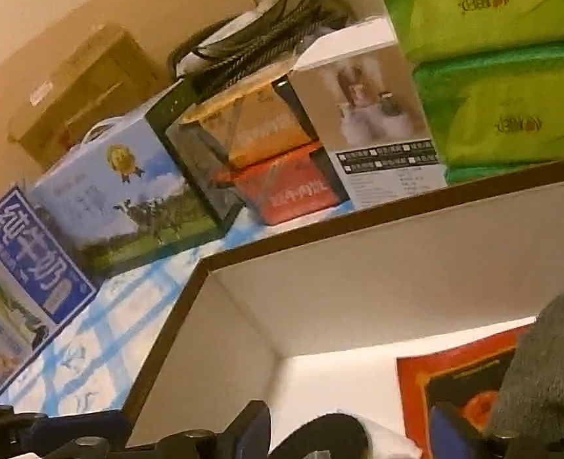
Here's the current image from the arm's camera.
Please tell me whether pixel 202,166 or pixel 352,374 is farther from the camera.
Pixel 202,166
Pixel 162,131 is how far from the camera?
Approx. 61.0 centimetres
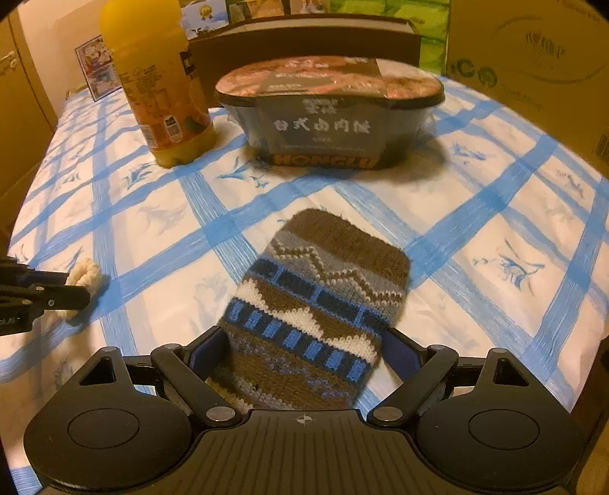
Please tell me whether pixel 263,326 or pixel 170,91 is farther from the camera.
Pixel 170,91
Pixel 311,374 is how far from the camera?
Approx. 13.6 centimetres
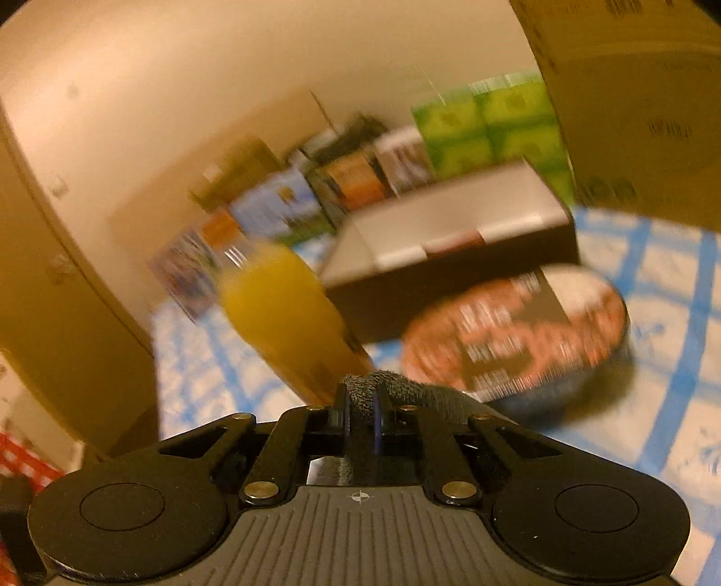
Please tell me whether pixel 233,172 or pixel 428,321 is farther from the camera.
Pixel 233,172
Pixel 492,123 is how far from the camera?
Approx. 48.7 centimetres
